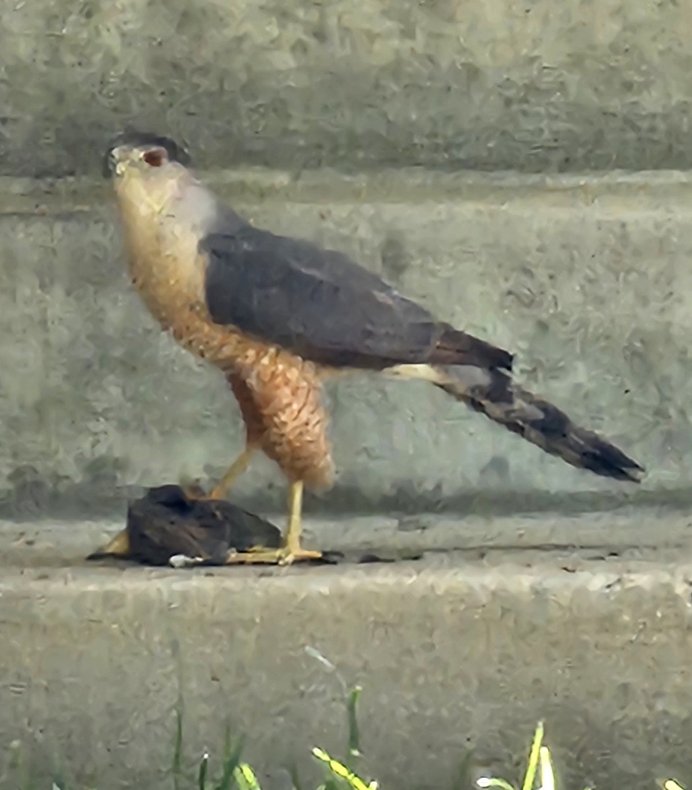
Physically, the hawk at x=301, y=332 is about 40 cm in length.
